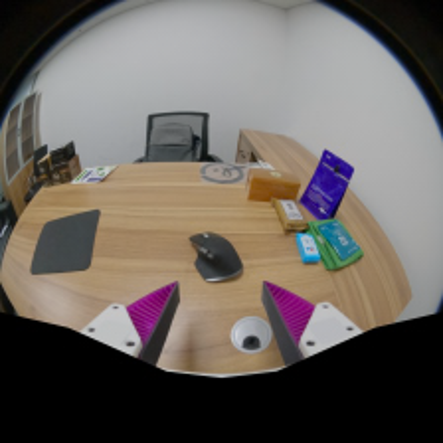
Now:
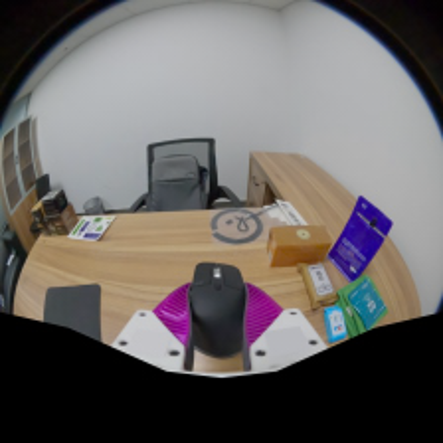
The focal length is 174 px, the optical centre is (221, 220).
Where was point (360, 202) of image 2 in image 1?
[325, 154]
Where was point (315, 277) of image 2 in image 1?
[285, 207]
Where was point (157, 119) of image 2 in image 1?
[157, 96]
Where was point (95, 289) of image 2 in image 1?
[95, 213]
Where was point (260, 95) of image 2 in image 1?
[254, 81]
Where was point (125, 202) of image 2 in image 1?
hidden
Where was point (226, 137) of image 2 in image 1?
[219, 116]
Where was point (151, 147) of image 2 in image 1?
[151, 117]
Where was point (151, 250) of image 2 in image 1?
[148, 184]
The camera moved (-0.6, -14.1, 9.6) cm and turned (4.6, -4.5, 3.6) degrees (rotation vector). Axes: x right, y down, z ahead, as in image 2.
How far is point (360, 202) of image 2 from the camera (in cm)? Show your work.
In image 1: (325, 154)
Lens distortion: too large to triangulate
Depth ≈ 31.3 cm
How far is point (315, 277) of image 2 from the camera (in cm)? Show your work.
In image 1: (285, 207)
Lens distortion: too large to triangulate
Depth ≈ 33.3 cm
